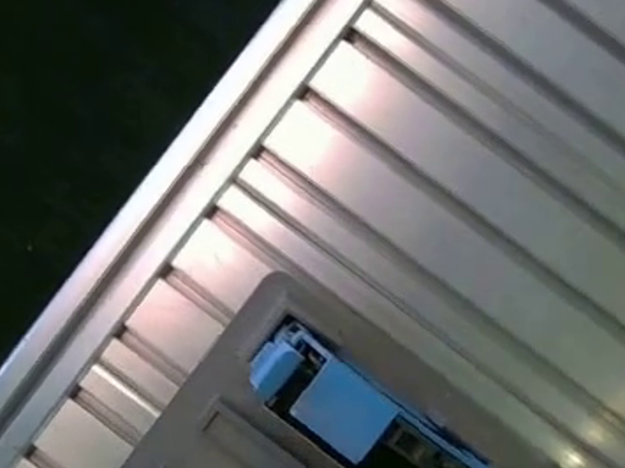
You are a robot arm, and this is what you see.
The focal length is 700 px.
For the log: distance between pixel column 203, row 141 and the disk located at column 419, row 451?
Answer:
8.4 inches
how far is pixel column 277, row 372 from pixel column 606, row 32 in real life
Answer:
11.2 inches
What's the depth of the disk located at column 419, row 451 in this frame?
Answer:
8.3 inches
